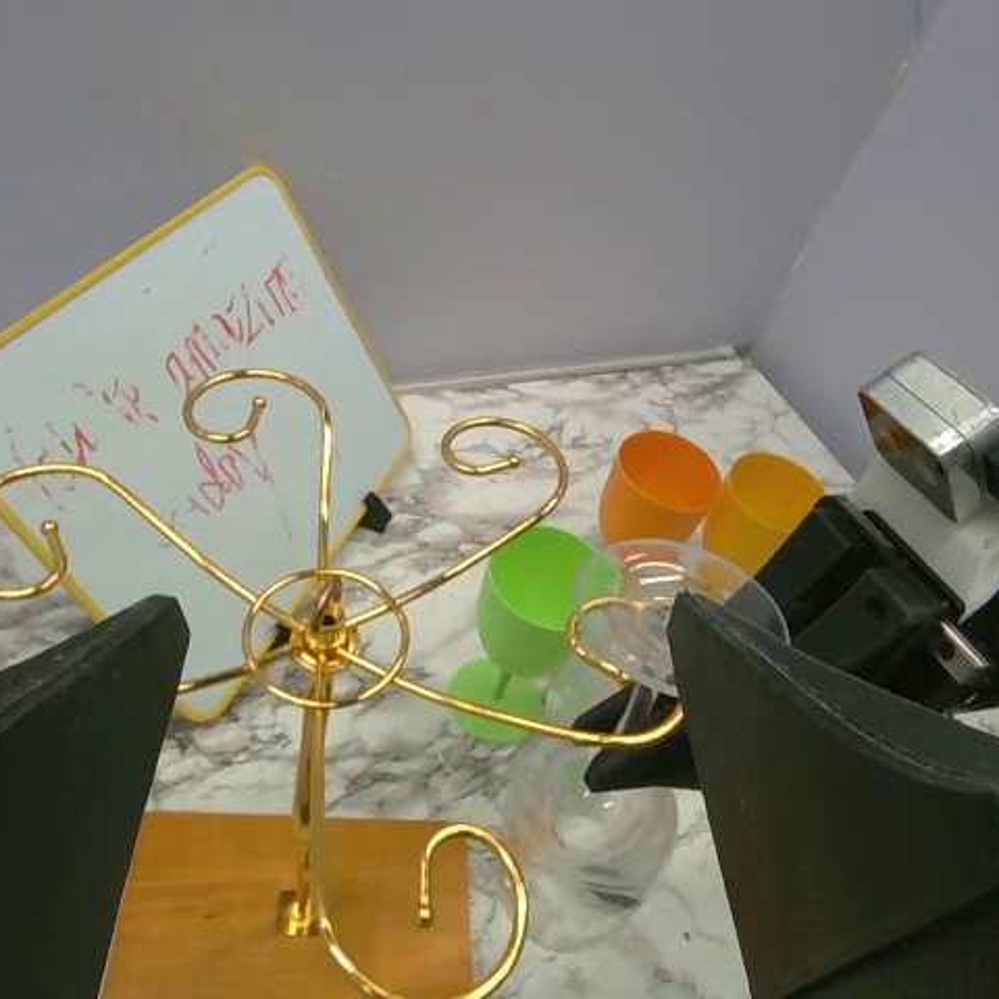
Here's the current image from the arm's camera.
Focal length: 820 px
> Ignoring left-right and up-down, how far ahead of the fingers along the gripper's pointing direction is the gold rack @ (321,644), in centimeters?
6.4 centimeters
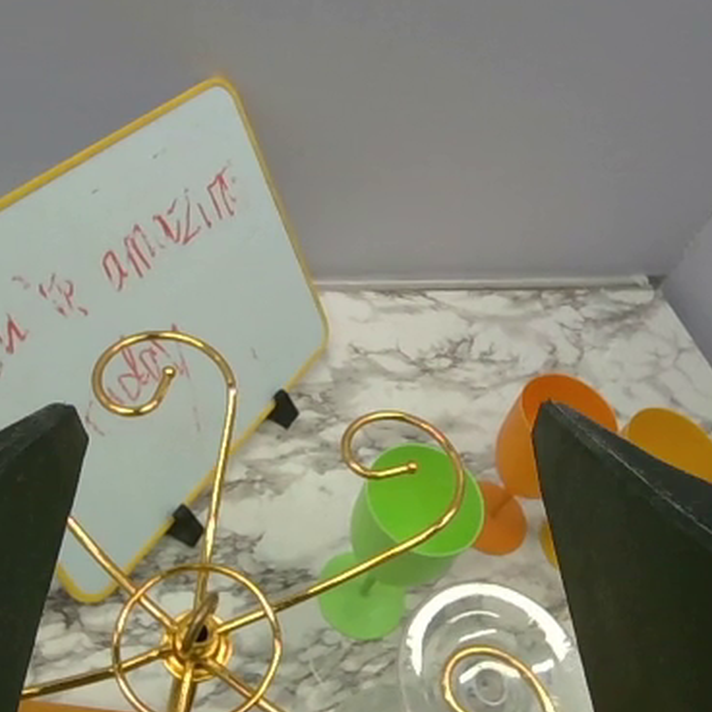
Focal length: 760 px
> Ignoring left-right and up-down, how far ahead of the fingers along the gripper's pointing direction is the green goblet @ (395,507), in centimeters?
16.2 centimeters
